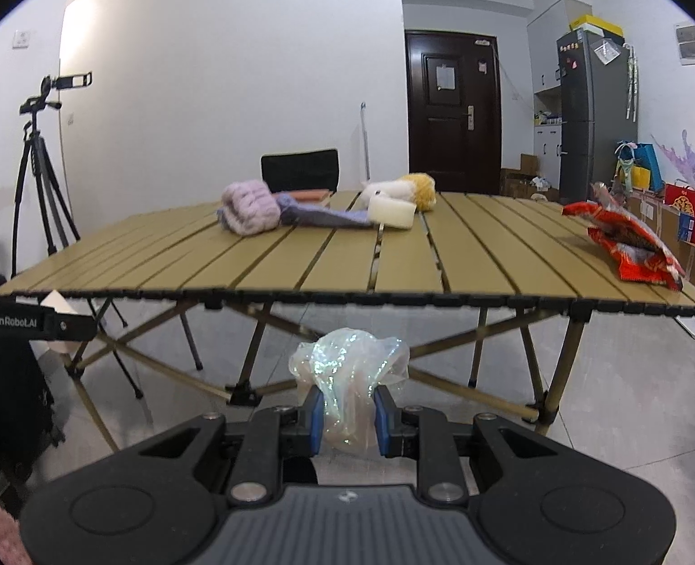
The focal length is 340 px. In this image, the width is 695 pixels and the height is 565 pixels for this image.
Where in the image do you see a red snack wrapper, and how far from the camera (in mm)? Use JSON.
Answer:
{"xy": [627, 246], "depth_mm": 270}

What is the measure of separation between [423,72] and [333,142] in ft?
8.593

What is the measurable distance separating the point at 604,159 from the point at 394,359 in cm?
285.7

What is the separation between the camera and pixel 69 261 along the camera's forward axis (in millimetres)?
471

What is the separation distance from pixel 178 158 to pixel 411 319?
1.871 metres

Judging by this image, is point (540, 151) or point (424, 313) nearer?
point (424, 313)

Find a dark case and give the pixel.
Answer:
(14, 385)

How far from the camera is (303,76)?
168.8 cm

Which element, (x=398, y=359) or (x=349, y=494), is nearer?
(x=349, y=494)

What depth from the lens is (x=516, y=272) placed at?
281mm

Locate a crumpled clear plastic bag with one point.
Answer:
[350,372]

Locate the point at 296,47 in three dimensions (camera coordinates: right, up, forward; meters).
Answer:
(-0.296, 1.403, 1.619)

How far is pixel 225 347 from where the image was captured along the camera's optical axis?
1.076 meters

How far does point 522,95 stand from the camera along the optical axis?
330.4cm

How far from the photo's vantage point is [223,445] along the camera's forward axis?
78 mm

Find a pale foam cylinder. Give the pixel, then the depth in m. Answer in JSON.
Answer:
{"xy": [390, 212], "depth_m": 0.401}

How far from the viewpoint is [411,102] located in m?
3.636

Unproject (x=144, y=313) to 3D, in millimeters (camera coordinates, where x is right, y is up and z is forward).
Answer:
(-937, -122, 1347)

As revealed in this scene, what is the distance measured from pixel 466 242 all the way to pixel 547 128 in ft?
12.790

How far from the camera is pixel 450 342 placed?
33.8cm

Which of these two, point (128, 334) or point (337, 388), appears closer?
point (337, 388)
